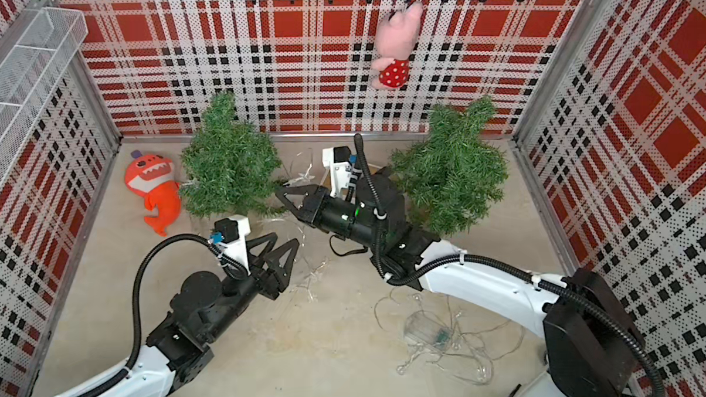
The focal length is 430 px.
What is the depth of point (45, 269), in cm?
95.1
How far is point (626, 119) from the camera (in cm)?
88.2
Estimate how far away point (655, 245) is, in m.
0.810
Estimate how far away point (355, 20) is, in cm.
100.8
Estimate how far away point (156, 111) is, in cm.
121.2
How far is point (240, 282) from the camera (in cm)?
67.2
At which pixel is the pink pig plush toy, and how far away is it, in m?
(398, 34), 0.918 m
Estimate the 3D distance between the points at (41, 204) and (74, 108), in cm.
27.2
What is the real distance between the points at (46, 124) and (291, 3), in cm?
60.6
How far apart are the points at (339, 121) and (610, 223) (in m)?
0.707
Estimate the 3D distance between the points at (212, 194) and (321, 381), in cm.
41.7
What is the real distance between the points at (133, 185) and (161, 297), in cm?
28.5
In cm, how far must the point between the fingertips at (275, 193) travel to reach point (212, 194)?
12.6
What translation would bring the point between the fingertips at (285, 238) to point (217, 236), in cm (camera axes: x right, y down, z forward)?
-9.9, -1.8, -10.5
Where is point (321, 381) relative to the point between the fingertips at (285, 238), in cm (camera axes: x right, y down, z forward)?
6.8, 28.6, 7.2
